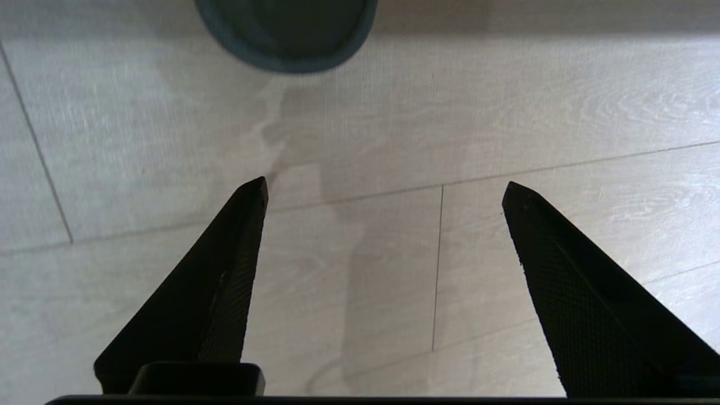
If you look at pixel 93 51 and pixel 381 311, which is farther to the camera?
pixel 381 311

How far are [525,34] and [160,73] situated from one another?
28.5cm

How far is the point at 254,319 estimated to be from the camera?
31.3 cm

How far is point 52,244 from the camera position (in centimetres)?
23.9

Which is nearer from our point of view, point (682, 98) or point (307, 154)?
point (307, 154)

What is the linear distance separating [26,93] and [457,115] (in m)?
0.294

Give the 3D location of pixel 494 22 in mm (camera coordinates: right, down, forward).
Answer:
(109, -147, 293)

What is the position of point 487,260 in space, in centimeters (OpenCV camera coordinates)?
(13.6, 6.2, 38.8)

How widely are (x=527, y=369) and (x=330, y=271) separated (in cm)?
35.6

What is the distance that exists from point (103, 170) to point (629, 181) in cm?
51.7

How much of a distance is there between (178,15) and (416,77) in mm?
170

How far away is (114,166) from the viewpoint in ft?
0.773

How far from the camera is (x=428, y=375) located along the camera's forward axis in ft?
1.389

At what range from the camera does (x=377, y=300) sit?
353mm

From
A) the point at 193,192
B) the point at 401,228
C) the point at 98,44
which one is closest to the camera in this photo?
the point at 98,44

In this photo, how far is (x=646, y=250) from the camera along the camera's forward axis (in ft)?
1.591

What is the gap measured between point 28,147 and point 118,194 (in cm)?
5.3

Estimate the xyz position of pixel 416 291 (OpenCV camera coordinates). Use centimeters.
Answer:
(5.6, 9.0, 36.7)

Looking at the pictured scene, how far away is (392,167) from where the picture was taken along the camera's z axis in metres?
0.307

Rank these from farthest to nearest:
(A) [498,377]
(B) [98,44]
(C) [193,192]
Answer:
(A) [498,377], (C) [193,192], (B) [98,44]

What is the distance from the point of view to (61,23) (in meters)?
0.202

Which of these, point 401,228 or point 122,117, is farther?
point 401,228

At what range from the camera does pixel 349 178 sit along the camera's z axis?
29.6 centimetres
